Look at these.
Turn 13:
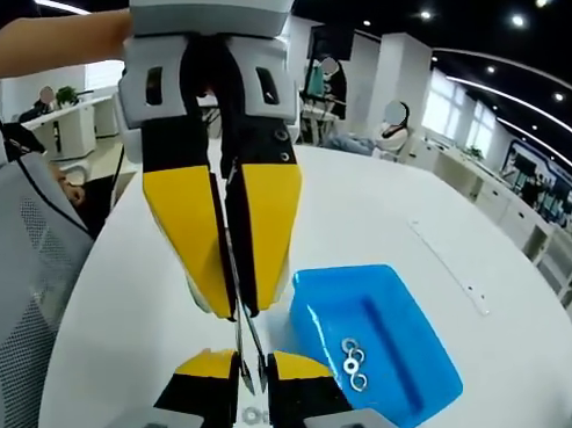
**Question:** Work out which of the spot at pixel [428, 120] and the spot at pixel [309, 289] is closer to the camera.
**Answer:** spot at pixel [309, 289]

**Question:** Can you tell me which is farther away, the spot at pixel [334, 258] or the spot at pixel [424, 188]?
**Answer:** spot at pixel [424, 188]

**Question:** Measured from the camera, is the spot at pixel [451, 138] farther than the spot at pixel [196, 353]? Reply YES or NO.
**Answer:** YES

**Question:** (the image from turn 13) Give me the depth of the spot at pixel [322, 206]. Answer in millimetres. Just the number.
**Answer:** 465

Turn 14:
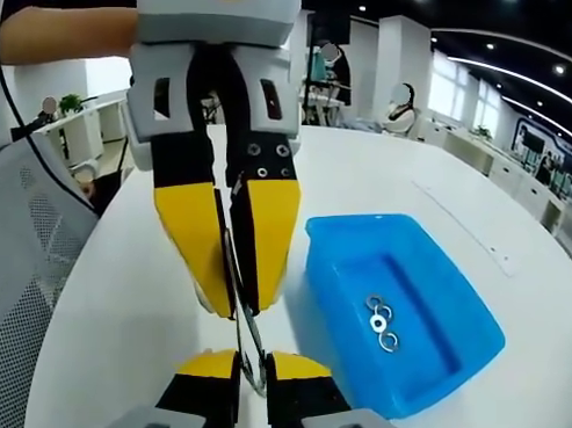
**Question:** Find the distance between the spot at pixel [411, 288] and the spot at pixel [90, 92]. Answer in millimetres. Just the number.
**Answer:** 5065

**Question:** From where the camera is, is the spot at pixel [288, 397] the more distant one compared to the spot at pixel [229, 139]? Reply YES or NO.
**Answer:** NO

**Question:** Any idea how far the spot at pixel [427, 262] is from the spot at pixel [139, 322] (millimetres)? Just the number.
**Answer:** 259

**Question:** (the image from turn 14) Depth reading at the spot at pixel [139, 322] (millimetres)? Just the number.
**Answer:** 152

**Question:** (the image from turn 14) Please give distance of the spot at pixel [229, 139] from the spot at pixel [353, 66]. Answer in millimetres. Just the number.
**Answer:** 4721

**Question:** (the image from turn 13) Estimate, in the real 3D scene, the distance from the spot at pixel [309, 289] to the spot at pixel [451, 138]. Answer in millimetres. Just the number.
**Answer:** 5999

